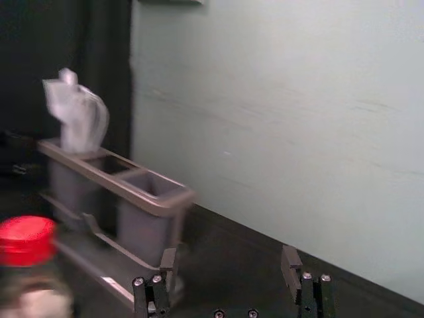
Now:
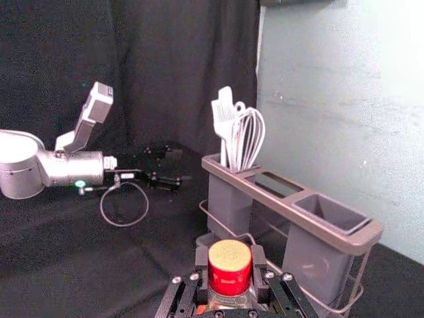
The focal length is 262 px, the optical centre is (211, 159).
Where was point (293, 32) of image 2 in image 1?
[164, 30]
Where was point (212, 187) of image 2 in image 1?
[56, 174]
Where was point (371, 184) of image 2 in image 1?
[232, 171]
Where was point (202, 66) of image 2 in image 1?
[69, 52]
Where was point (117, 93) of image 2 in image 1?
out of view
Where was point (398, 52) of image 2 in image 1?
[245, 59]
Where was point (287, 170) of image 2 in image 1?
[164, 162]
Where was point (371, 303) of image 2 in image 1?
[208, 265]
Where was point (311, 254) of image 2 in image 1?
[137, 223]
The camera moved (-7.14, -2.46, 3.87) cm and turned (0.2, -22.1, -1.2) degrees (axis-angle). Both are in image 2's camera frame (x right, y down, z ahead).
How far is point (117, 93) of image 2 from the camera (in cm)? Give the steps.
Match in image 1: out of view, so can't triangulate
Estimated depth ≈ 78.6 cm
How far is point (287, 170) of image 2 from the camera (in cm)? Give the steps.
Match in image 1: (164, 162)
Lens distortion: small
Corrected for the turn = (164, 162) rotated by (-0.2, 22.1, 1.2) degrees = (266, 163)
Parallax in x = 266 - 287 = -21 px
Pixels from centre = 266 - 211 = 55 px
Depth = (focal length * move right - pixels from centre * move ahead) / parallax = (262 * (-7.14) - 55 * 3.87) / (-21) = (-1870.68 - 212.85) / (-21) = -2083.53 / (-21) = 99.2 cm
